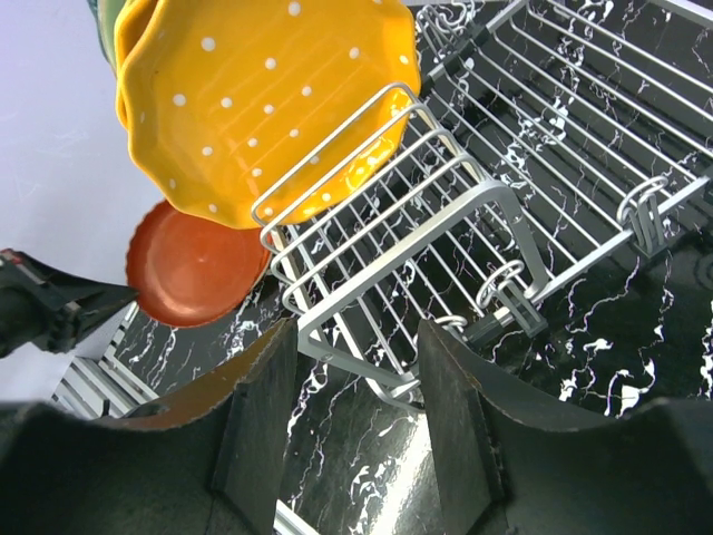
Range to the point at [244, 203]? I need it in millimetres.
329 mm
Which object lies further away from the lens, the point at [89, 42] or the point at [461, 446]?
the point at [89, 42]
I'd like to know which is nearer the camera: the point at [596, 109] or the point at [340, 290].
the point at [340, 290]
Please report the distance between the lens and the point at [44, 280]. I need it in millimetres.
420 mm
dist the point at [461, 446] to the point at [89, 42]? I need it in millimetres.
779 mm
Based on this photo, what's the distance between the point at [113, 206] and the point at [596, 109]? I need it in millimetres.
724 mm
